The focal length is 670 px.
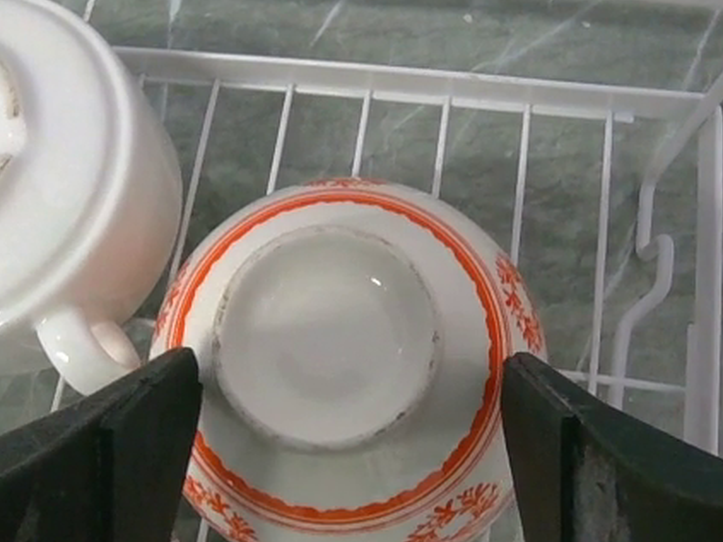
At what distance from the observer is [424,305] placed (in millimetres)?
141

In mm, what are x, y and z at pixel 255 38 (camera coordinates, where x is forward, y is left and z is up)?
(288, 45, 99)

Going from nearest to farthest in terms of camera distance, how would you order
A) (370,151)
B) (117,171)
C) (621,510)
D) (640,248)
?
(621,510), (117,171), (640,248), (370,151)

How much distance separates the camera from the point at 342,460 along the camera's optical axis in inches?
5.54

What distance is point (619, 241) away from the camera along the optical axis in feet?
0.822

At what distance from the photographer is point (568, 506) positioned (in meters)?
0.099

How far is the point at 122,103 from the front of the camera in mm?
180

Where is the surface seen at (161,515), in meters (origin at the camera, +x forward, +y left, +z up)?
(0.122, 0.037, -0.045)

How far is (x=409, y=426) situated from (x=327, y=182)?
6.3 centimetres

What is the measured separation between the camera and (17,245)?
0.165 metres

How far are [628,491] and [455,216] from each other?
0.302ft

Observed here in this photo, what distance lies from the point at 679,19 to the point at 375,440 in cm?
23.5

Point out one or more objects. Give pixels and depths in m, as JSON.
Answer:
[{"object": "red-marked bowl", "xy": [329, 330], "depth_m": 0.142}]

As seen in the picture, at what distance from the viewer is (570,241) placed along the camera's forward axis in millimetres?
252

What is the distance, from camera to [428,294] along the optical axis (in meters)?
0.142

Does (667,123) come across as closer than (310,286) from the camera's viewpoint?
No

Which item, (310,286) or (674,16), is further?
(674,16)

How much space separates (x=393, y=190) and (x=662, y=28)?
0.598 ft
